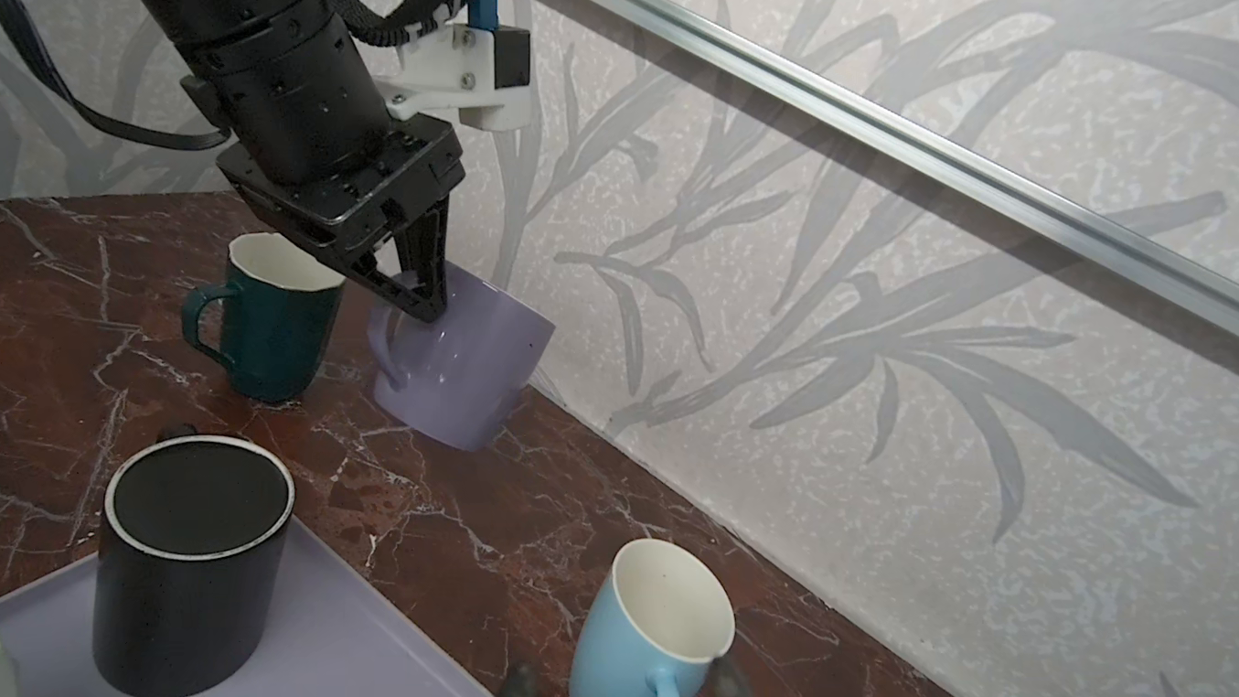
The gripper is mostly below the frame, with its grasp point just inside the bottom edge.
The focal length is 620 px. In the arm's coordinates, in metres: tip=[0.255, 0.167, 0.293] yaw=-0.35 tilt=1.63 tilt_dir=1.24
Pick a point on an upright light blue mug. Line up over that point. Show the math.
Upright light blue mug: at (648, 644)
Spot straight below the gripper: below the picture
Error right in the picture ~ 0.085 m
Error up in the picture ~ 0.183 m
Picture right, in the arm's axes = (cos(yaw), sin(yaw)) = (cos(-0.35), sin(-0.35)) = (0.939, -0.343)
Picture up, in the arm's axes = (-sin(yaw), cos(yaw)) = (0.343, 0.939)
Move = error right * picture right + error up * picture up = 0.085 * (0.939, -0.343) + 0.183 * (0.343, 0.939) = (0.143, 0.143) m
Goal = tip + move = (0.255, 0.167) + (0.143, 0.143) = (0.398, 0.310) m
Length of the move = sqrt(0.143**2 + 0.143**2) = 0.202 m
Lined up before the move (within 0.02 m)? 0.202 >= 0.02, so no
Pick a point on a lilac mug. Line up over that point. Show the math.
Lilac mug: at (462, 367)
Spot straight below the gripper: below the picture
Error right in the picture ~ -0.057 m
Error up in the picture ~ 0.230 m
Picture right, in the arm's axes = (cos(yaw), sin(yaw)) = (cos(-0.35), sin(-0.35)) = (0.939, -0.343)
Picture up, in the arm's axes = (-sin(yaw), cos(yaw)) = (0.343, 0.939)
Move = error right * picture right + error up * picture up = -0.057 * (0.939, -0.343) + 0.230 * (0.343, 0.939) = (0.025, 0.236) m
Goal = tip + move = (0.255, 0.167) + (0.025, 0.236) = (0.280, 0.403) m
Length of the move = sqrt(0.025**2 + 0.236**2) = 0.237 m
Lined up before the move (within 0.02 m)? 0.237 >= 0.02, so no
